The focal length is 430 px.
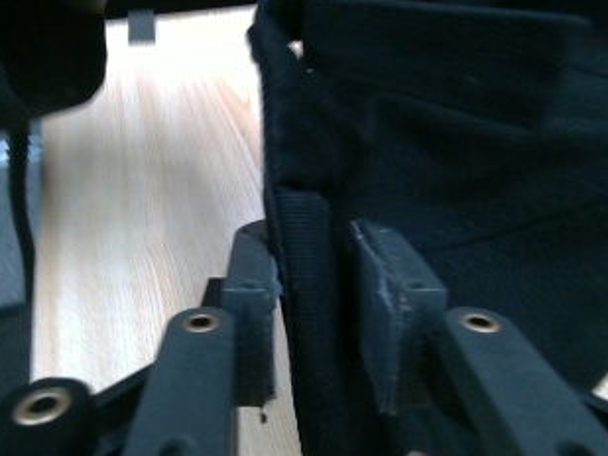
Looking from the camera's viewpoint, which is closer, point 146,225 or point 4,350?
point 146,225

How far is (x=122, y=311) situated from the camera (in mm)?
178

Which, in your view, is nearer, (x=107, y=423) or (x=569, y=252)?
(x=107, y=423)

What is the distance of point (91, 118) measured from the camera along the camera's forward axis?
258mm

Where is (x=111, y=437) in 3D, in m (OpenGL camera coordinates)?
(-0.028, -0.031, -0.061)

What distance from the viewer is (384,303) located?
0.081 metres

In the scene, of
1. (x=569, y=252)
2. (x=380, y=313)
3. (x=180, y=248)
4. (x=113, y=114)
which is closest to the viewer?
(x=380, y=313)

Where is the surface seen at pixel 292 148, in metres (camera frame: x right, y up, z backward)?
(-0.003, 0.021, -0.111)

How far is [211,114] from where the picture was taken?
0.271 m

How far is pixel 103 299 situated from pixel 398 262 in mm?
144

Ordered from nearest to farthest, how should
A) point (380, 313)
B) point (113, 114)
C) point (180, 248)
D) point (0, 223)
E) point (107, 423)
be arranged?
1. point (107, 423)
2. point (380, 313)
3. point (180, 248)
4. point (113, 114)
5. point (0, 223)

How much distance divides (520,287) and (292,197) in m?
0.096

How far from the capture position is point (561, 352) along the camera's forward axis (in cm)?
15.1

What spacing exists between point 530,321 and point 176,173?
0.595ft

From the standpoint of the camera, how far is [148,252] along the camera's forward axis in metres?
0.199

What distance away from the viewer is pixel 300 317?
92 mm

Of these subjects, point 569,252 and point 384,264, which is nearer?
point 384,264

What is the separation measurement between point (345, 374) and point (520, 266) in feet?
0.299

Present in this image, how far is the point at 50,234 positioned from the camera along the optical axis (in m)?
0.200

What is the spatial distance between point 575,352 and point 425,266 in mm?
103

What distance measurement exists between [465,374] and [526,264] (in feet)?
0.351

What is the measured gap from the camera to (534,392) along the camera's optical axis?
0.057 m

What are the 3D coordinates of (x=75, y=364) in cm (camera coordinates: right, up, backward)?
(-9.0, -5.4, -16.2)
